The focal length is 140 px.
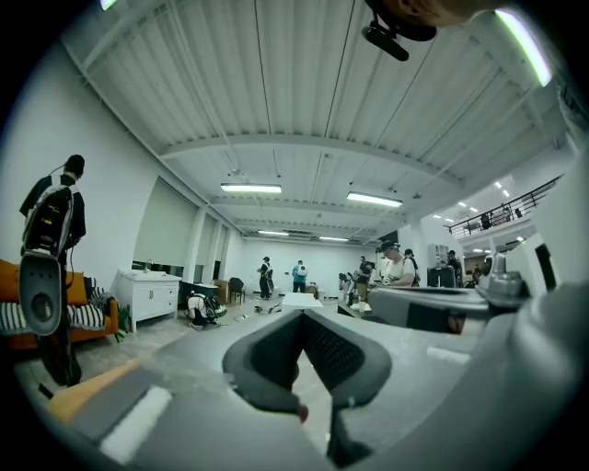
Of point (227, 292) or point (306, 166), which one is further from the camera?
point (227, 292)

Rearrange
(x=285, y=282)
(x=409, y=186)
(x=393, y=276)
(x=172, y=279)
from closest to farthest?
1. (x=393, y=276)
2. (x=172, y=279)
3. (x=409, y=186)
4. (x=285, y=282)

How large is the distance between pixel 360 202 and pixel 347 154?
178.4cm

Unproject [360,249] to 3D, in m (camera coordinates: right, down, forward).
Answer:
(2.705, 0.481, 5.782)

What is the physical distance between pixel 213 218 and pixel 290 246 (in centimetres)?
304.0

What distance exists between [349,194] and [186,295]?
153.67 inches

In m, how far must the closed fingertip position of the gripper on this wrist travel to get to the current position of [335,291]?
5.85

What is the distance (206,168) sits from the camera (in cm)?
219.0

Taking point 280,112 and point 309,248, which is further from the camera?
point 309,248

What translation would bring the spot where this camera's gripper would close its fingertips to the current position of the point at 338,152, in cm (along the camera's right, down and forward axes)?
(49.8, -115.6, 145.7)

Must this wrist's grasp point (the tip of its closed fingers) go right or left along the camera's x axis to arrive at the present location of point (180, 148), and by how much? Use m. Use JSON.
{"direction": "left", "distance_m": 1.786}

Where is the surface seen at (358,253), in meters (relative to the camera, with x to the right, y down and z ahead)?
(2.605, 0.638, 5.749)

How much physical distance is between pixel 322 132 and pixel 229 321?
350.6 centimetres

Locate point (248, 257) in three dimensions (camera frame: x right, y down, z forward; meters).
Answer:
(-2.060, 0.753, 5.480)

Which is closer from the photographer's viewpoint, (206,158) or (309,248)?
(206,158)

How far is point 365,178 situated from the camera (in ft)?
7.42

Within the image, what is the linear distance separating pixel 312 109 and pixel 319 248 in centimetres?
490.2

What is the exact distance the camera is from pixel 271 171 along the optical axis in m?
2.32

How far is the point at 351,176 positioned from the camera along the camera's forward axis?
2276 mm

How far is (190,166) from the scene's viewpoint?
205.8cm

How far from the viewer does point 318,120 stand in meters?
1.35

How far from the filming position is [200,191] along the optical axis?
2.77m

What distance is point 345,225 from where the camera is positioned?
15.422 ft

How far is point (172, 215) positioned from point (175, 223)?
0.18m

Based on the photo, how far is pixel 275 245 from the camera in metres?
5.66

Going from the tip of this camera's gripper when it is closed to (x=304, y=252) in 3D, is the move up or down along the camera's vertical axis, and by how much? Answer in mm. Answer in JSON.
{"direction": "down", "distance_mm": 510}

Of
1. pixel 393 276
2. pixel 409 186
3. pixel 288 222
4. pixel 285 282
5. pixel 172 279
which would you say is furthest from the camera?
pixel 285 282
